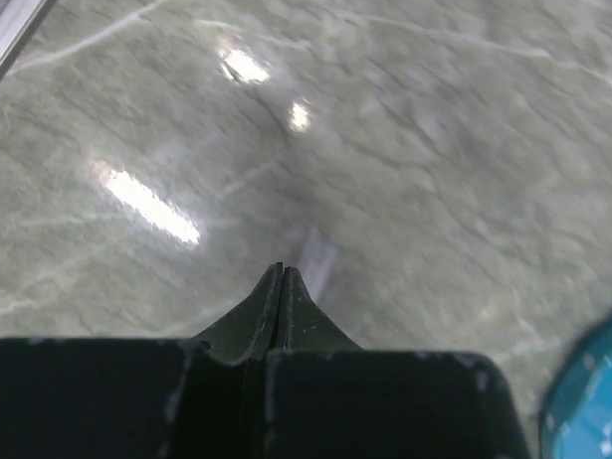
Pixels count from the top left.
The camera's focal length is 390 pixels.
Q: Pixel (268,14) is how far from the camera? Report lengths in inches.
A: roughly 6.0 inches
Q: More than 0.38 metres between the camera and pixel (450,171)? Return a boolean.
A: false
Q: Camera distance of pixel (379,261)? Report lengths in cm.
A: roughly 19.1 centimetres
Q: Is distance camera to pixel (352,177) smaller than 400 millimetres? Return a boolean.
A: true
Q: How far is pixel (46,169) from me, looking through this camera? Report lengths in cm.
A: roughly 16.0 centimetres
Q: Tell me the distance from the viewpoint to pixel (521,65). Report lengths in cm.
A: roughly 17.2 centimetres
